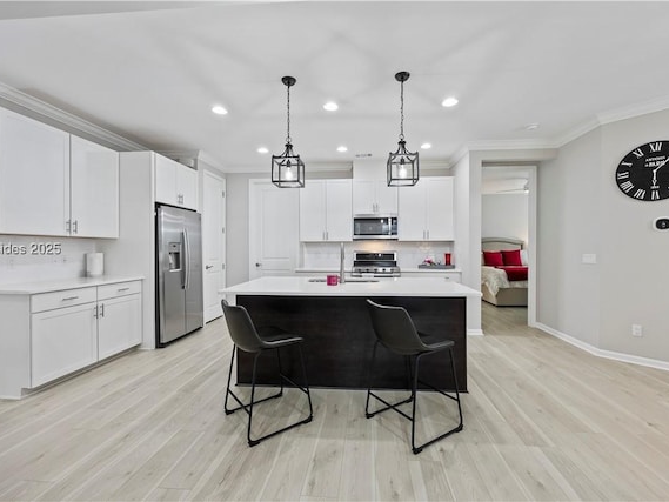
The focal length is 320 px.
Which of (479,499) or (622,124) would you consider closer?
(479,499)

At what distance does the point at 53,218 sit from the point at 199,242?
5.69 feet

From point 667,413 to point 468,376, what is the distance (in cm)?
136

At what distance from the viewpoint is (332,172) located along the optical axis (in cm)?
561

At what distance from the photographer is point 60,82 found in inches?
112

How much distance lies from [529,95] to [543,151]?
5.26ft

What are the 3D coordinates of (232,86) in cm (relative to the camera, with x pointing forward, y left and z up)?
(286, 91, 148)

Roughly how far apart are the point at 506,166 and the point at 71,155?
5286 millimetres

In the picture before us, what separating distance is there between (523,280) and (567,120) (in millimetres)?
3463

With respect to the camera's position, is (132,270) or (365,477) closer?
(365,477)

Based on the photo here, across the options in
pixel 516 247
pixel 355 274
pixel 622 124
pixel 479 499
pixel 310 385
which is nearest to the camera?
pixel 479 499

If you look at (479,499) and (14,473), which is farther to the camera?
(14,473)

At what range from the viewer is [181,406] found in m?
2.45

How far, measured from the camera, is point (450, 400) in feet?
8.07

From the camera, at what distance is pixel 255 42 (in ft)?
7.36

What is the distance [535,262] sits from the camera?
4542 millimetres

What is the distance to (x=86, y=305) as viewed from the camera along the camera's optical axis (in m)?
3.06

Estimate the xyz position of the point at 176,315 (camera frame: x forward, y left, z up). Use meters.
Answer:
(4.07, 1.99, -0.82)

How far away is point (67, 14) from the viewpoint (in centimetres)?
168

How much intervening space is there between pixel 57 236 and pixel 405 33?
3.79 metres

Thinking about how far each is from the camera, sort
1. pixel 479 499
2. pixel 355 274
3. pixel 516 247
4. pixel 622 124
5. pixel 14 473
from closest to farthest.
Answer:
pixel 479 499
pixel 14 473
pixel 622 124
pixel 355 274
pixel 516 247

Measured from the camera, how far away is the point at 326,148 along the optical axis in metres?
4.65

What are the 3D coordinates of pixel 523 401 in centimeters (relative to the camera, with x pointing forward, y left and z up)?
(241, -148, -117)
